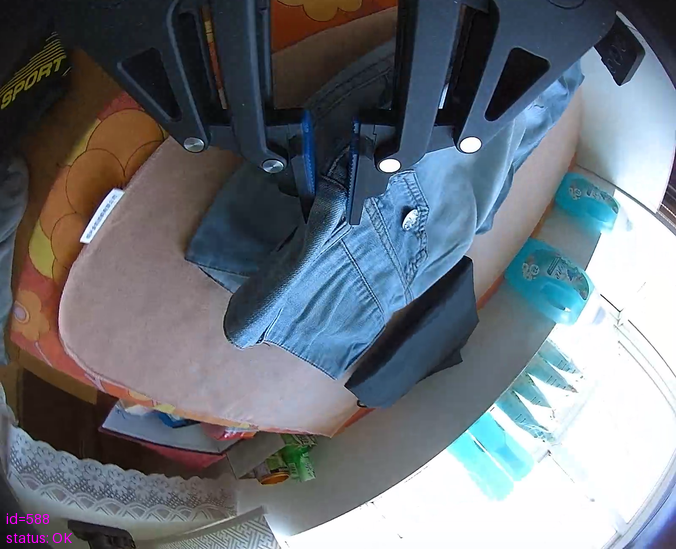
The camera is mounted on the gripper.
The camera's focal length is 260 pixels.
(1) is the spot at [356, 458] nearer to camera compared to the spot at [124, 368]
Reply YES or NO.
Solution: NO.
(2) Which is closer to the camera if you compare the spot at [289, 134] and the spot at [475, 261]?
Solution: The spot at [289, 134].
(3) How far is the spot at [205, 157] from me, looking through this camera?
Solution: 5.0 inches.
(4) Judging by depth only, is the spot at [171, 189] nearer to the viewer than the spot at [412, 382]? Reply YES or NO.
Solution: YES.
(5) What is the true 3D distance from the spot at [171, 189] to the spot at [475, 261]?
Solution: 16.1 inches.
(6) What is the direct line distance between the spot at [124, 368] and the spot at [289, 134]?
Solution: 9.4 inches.
